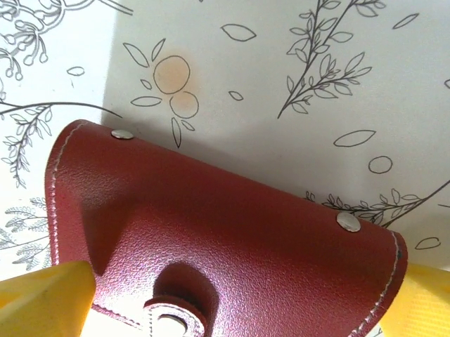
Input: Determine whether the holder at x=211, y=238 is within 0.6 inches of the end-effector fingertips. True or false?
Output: False.
